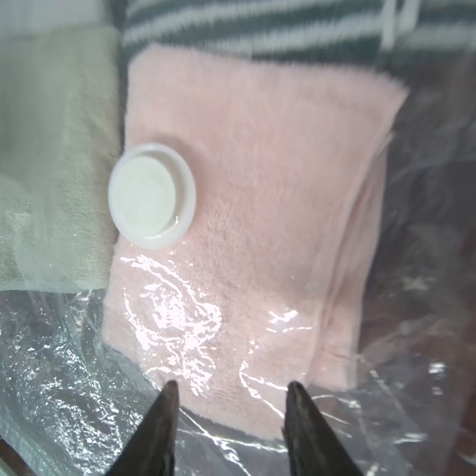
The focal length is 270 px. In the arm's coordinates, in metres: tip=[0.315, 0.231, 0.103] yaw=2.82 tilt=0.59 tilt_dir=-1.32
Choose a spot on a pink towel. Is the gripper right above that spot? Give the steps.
Pink towel: at (233, 311)
Where the gripper would land: (268, 341)
Error right in the image: about -0.018 m
Error up in the image: about 0.015 m
Image right, in the arm's axes = (cos(yaw), sin(yaw)) = (cos(2.82), sin(2.82)) = (-0.949, 0.316)
Image up, in the arm's axes = (-sin(yaw), cos(yaw)) = (-0.316, -0.949)
Move = error right * image right + error up * image up = -0.018 * (-0.949, 0.316) + 0.015 * (-0.316, -0.949) = (0.012, -0.020) m
Goal = tip + move = (0.315, 0.231) + (0.012, -0.020) = (0.327, 0.211) m
Distance to move = sqrt(0.012^2 + (-0.020)^2) = 0.023 m
Lined up (within 0.02 m)? 0.023 >= 0.02, so no
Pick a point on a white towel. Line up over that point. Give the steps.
White towel: at (35, 91)
Where the gripper would land: (268, 341)
Error right in the image: about -0.161 m
Error up in the image: about 0.149 m
Image right, in the arm's axes = (cos(yaw), sin(yaw)) = (cos(2.82), sin(2.82)) = (-0.949, 0.316)
Image up, in the arm's axes = (-sin(yaw), cos(yaw)) = (-0.316, -0.949)
Move = error right * image right + error up * image up = -0.161 * (-0.949, 0.316) + 0.149 * (-0.316, -0.949) = (0.106, -0.192) m
Goal = tip + move = (0.315, 0.231) + (0.106, -0.192) = (0.421, 0.039) m
Distance to move = sqrt(0.106^2 + (-0.192)^2) = 0.219 m
Lined up already (within 0.02 m)? 0.219 >= 0.02, so no
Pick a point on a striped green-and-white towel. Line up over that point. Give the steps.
Striped green-and-white towel: at (273, 38)
Where the gripper would land: (268, 341)
Error right in the image: about 0.002 m
Error up in the image: about 0.160 m
Image right, in the arm's axes = (cos(yaw), sin(yaw)) = (cos(2.82), sin(2.82)) = (-0.949, 0.316)
Image up, in the arm's axes = (-sin(yaw), cos(yaw)) = (-0.316, -0.949)
Move = error right * image right + error up * image up = 0.002 * (-0.949, 0.316) + 0.160 * (-0.316, -0.949) = (-0.052, -0.151) m
Goal = tip + move = (0.315, 0.231) + (-0.052, -0.151) = (0.263, 0.080) m
Distance to move = sqrt((-0.052)^2 + (-0.151)^2) = 0.160 m
Lined up already (within 0.02 m)? 0.160 >= 0.02, so no
